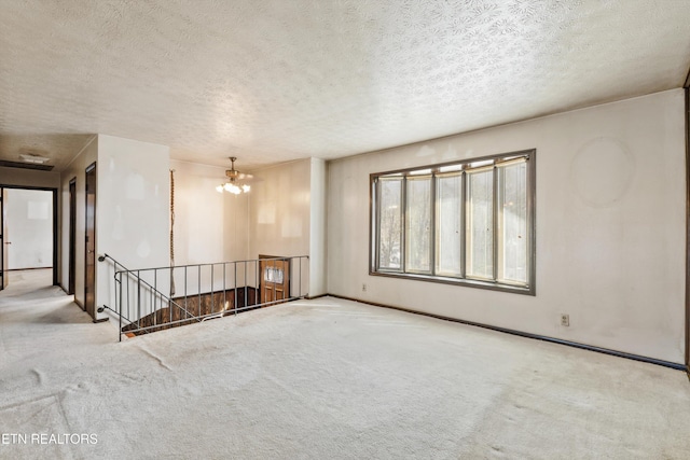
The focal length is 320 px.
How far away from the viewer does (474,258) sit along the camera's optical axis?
450 centimetres

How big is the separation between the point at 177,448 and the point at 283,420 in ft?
2.08

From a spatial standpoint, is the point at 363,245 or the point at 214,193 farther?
the point at 214,193

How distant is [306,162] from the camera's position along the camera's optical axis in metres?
5.96

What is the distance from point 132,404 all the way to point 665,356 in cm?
458

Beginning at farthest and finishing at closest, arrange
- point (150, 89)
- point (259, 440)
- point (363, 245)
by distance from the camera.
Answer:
point (363, 245) → point (150, 89) → point (259, 440)

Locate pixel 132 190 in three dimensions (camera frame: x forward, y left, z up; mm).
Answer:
(4707, 3096, 580)

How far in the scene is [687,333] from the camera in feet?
9.48

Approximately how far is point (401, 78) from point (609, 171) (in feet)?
7.86

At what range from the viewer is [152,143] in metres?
4.90

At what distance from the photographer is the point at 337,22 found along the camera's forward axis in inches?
79.1

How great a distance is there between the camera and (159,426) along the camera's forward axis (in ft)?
6.91

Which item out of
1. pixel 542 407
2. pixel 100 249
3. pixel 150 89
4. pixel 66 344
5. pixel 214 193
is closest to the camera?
pixel 542 407

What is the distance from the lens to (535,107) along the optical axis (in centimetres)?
344

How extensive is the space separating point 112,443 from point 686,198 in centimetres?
480

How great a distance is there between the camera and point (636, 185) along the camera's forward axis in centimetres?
316

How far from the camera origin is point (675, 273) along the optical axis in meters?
2.98

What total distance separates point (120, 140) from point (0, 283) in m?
4.66

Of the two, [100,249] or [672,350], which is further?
[100,249]

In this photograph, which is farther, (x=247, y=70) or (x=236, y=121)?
(x=236, y=121)

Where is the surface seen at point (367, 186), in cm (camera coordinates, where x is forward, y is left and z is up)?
(559, -38, 74)

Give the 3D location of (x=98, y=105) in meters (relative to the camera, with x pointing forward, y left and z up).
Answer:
(3.34, 2.54, 1.29)

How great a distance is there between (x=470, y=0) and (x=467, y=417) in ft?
8.60
